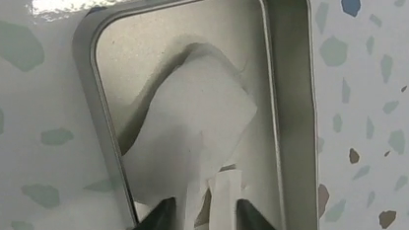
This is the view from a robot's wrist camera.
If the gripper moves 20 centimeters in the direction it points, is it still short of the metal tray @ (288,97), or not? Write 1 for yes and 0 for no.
0
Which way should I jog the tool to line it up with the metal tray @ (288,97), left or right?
Right!
